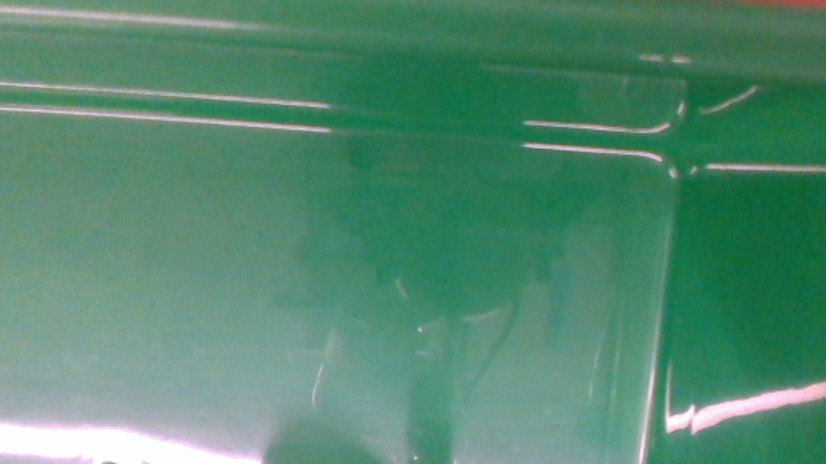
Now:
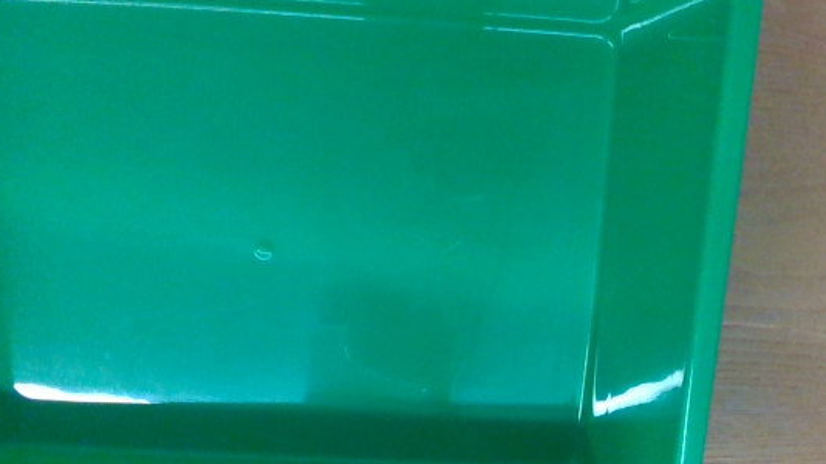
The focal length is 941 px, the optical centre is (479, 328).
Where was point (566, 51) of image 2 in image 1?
[597, 176]
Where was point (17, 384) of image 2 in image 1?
out of view
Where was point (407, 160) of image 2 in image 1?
[338, 342]
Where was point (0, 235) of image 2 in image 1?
out of view
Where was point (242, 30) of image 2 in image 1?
[57, 140]
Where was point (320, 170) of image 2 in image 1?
[197, 359]
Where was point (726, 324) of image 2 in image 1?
out of view
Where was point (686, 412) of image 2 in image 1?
out of view
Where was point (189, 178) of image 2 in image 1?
out of view
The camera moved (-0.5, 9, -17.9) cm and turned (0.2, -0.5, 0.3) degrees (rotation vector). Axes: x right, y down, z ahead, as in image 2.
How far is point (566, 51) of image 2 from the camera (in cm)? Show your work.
In image 1: (597, 176)
Lens distortion: small
Corrected for the turn = (597, 176) rotated by (-0.2, 0.5, -0.3) degrees = (604, 179)
Shift in y = 179 - 51 = 128 px
Pixels from centre = 179 - 328 = -149 px
Depth = (focal length × move down - pixels from centre × move ahead) / shift = (941 × 9 - (-149) × (-17.9)) / 128 = (8469 - 2667.1) / 128 = 5801.9 / 128 = 45.3 cm
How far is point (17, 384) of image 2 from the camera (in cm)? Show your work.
In image 1: out of view, so can't triangulate
Depth by eye ≈ 49.9 cm
